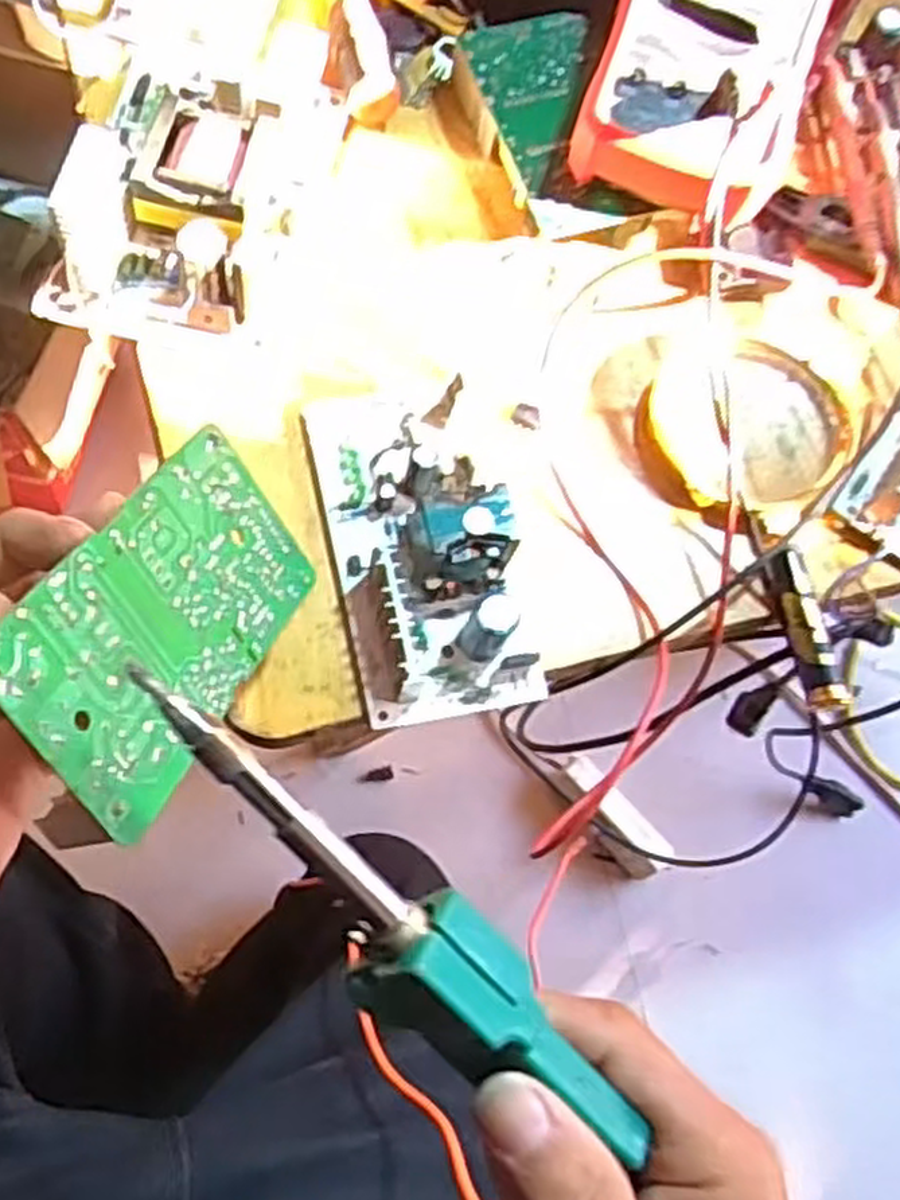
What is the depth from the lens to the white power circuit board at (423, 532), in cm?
40.6
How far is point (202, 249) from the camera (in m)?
0.426
